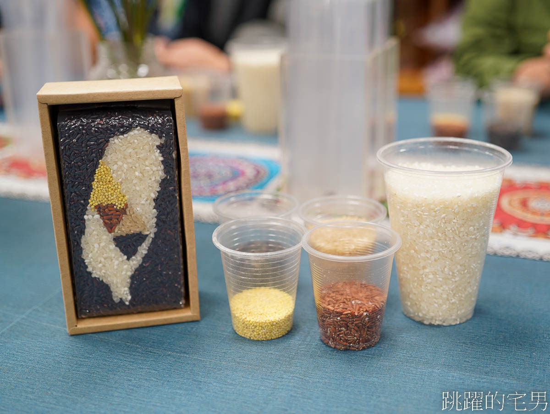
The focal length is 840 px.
i need the depth for the framed rice art
A: 24.9 centimetres
B: 11.3 centimetres
C: 54.8 centimetres
D: 120.3 centimetres
C
What's the camera depth reading for the kraft cardboard frame?
A: 223.4 centimetres
B: 110.1 centimetres
C: 453.2 centimetres
D: 54.3 centimetres
D
What is the Euclidean distance between the framed rice art seen at 121,202 and the kraft cardboard frame seen at 58,206?
A: 4.0 centimetres
B: 0.9 centimetres
C: 1.9 centimetres
D: 0.5 centimetres
A
Taking depth into account, what's the distance between the point at 11,289 and the point at 350,306?
A: 15.8 centimetres
B: 6.0 centimetres
C: 25.6 centimetres
D: 9.8 centimetres
C
